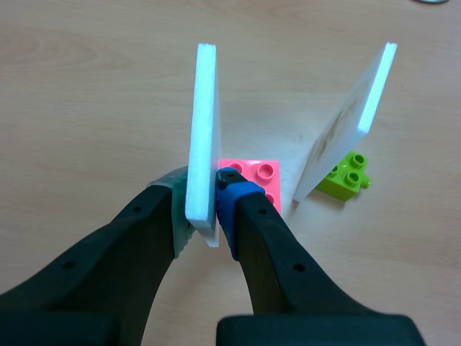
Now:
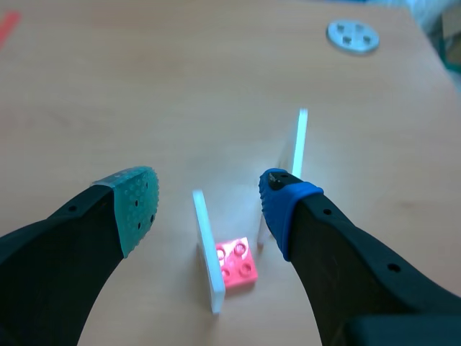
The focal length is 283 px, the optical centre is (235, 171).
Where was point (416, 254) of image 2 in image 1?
out of view
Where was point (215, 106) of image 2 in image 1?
[257, 48]
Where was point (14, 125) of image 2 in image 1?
[34, 51]
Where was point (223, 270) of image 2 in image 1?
hidden
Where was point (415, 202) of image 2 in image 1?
out of view
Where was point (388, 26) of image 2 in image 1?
out of view
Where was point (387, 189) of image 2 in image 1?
[449, 158]
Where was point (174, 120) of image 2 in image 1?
hidden
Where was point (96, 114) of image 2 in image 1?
[124, 46]
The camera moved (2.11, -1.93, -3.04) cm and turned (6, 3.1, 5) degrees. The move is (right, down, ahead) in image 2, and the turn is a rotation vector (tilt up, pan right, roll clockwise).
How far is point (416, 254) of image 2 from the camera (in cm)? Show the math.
In image 1: out of view, so can't triangulate
Estimated depth ≈ 25.8 cm
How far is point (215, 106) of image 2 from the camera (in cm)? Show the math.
In image 1: (257, 48)
Lens distortion: small
Corrected for the turn = (257, 48) rotated by (-6, -3.1, -5) degrees = (232, 81)
Parallax in y = 81 − 106 = -25 px
Pixels from centre = 81 − 171 = -90 px
Depth = (focal length × move down − pixels from centre × move ahead) / parallax = (283 × (-1.93) − (-90) × (-3.04)) / (-25) = (-546.19 − 273.6) / (-25) = -819.79 / (-25) = 32.8 cm
